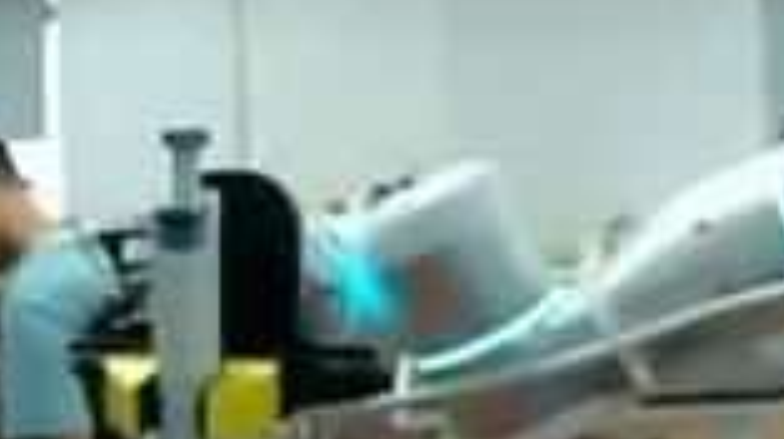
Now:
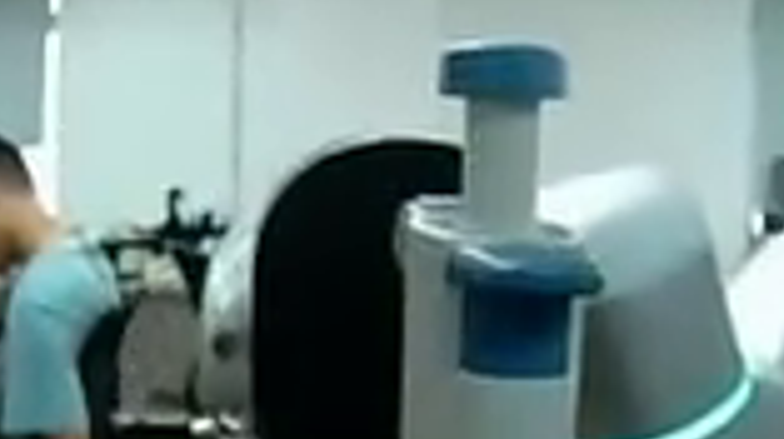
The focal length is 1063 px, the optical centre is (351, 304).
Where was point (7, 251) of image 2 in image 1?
[0, 250]
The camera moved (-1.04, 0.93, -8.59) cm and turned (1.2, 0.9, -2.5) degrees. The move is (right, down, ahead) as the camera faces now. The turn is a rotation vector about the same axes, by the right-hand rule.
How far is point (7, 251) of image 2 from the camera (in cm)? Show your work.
Match in image 1: (0, 250)
Lens distortion: too large to triangulate
Estimated depth ≈ 180.7 cm
